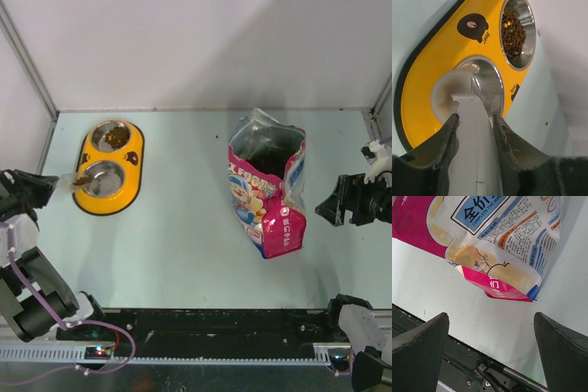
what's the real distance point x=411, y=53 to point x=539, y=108 441 mm
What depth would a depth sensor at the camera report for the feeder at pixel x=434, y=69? 257 mm
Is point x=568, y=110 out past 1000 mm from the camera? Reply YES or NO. NO
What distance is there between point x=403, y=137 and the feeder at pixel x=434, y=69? 94 mm
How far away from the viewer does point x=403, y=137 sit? 258 mm
